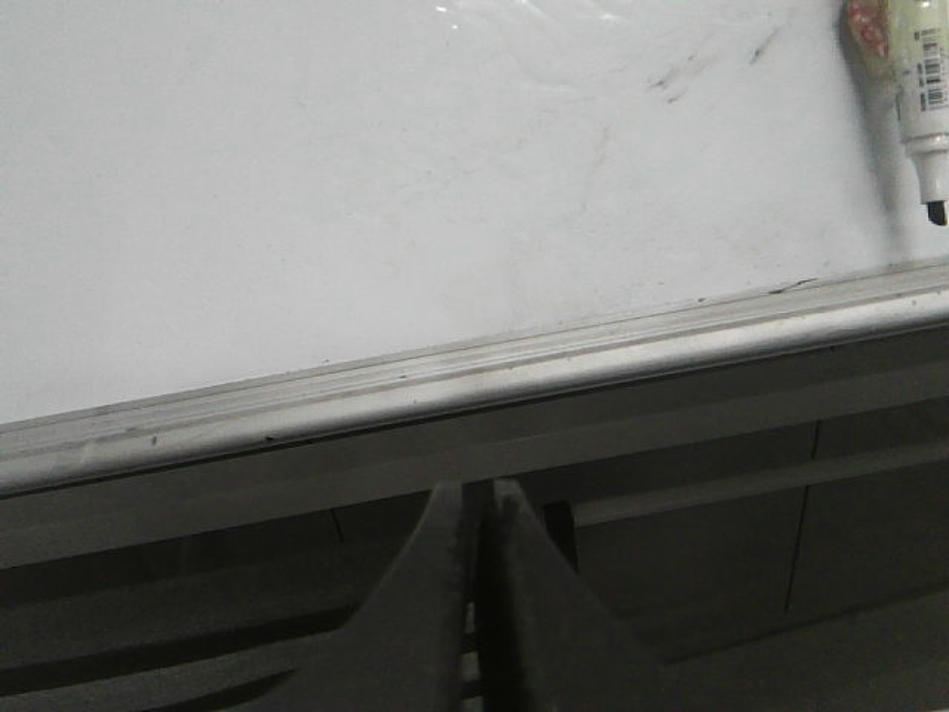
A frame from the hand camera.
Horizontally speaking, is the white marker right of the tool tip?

yes

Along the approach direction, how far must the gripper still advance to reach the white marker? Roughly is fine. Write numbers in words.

twelve centimetres

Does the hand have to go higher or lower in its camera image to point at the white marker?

up

